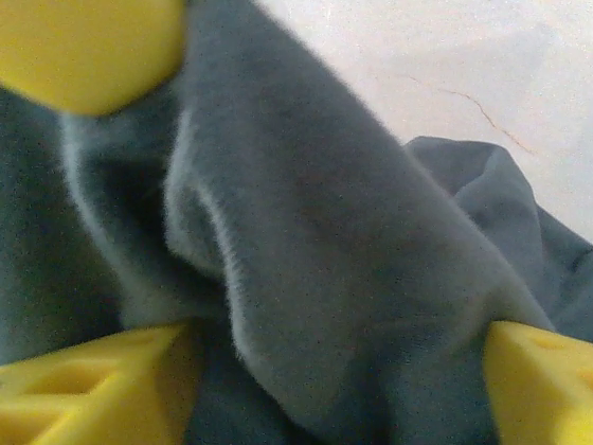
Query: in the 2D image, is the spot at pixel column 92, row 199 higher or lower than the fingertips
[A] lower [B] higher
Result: [B]
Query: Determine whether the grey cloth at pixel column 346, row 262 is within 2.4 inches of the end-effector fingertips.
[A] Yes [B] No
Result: [A]
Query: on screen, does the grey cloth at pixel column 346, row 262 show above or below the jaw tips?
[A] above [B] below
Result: [A]
